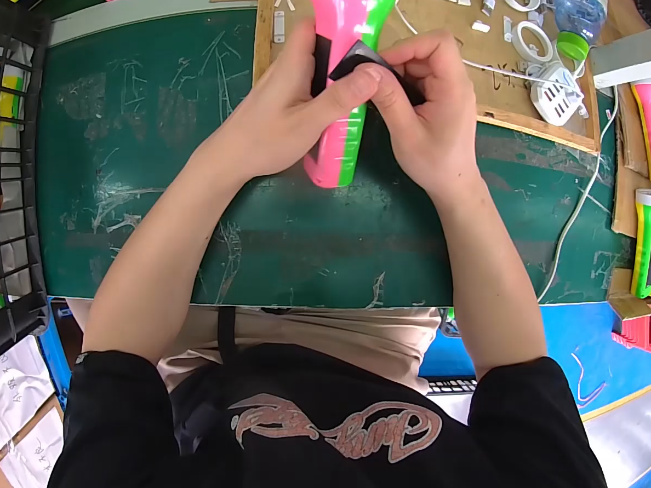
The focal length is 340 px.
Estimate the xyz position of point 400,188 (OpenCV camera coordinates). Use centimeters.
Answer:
(7.2, -5.4, 31.7)

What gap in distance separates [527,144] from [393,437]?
1.093 ft

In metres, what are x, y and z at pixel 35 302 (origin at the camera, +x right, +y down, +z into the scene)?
(-0.326, 0.057, 0.271)

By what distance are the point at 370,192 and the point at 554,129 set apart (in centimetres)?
23.0

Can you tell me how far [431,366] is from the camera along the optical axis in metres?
0.533

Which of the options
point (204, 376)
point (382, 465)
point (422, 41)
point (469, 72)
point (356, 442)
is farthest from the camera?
point (204, 376)

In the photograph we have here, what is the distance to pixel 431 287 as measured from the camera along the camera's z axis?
339 mm

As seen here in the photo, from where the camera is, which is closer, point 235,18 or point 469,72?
point 235,18

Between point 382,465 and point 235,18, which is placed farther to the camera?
point 235,18

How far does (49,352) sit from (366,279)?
0.624 metres

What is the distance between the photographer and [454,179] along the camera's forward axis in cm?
22.5

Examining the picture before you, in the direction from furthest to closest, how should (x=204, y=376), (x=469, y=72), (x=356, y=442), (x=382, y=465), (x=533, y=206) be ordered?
1. (x=204, y=376)
2. (x=533, y=206)
3. (x=469, y=72)
4. (x=356, y=442)
5. (x=382, y=465)

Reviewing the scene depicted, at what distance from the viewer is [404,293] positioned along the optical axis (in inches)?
13.08

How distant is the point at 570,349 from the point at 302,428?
1.613 metres

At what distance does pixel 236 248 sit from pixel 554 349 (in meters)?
1.549

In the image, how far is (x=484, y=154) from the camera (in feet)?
1.045

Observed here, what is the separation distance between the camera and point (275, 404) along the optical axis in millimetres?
250

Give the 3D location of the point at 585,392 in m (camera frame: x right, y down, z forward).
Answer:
(1.466, 0.769, 1.311)

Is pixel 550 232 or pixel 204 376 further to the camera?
pixel 204 376

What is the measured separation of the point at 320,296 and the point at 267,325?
0.509 ft

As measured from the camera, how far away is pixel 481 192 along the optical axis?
0.800 ft

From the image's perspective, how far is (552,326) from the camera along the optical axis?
1.220 metres

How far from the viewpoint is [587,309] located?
120.7 centimetres
